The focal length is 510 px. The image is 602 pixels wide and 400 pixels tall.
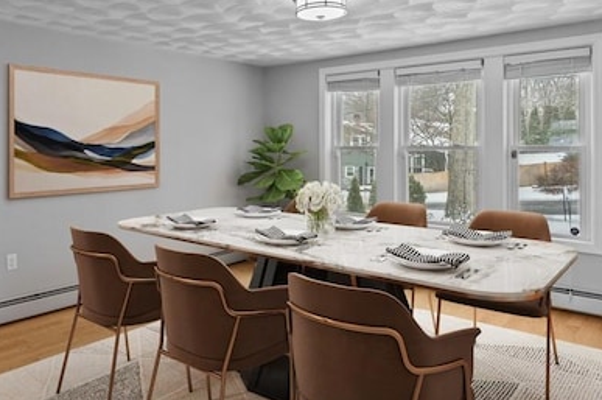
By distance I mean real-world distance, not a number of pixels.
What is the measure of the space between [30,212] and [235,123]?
97.0 inches

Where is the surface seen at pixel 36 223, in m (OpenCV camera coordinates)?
(-2.06, 0.19, 3.75)

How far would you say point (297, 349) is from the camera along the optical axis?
1.76 m

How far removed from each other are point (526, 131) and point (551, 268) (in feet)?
8.73

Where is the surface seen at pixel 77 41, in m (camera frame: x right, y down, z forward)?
(-1.84, -1.30, 3.86)

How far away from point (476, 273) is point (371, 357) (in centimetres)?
66

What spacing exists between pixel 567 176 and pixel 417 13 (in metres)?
1.86

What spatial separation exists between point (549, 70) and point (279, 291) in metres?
3.30

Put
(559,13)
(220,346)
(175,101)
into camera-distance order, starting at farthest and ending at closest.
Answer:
(175,101) → (559,13) → (220,346)

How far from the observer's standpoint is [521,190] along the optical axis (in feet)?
15.0

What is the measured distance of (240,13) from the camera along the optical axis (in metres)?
3.46

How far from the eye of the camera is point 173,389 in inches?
109

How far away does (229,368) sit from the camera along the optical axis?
2.02m

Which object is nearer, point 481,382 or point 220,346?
point 220,346

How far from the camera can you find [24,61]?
3524 millimetres

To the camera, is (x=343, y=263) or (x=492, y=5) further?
(x=492, y=5)

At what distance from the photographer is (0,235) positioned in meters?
3.54

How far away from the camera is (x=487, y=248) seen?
2.53 m

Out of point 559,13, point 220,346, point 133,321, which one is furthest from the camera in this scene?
point 559,13

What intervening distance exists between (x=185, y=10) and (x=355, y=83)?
233cm

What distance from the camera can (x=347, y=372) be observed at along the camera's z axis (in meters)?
1.62

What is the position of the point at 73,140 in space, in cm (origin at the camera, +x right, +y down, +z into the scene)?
(-185, -48, 390)

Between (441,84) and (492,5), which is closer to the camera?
(492,5)
